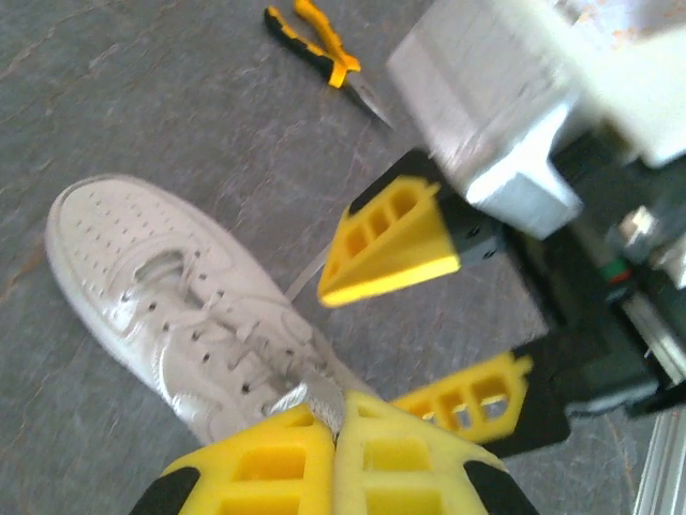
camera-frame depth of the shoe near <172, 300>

20.4 cm

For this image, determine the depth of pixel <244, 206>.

31.8 cm

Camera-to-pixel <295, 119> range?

36.3 cm

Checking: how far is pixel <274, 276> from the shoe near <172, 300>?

10.8 cm

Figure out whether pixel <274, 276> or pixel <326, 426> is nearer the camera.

pixel <326, 426>

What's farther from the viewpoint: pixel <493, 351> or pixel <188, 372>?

pixel <493, 351>

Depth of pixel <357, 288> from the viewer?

17.2 cm

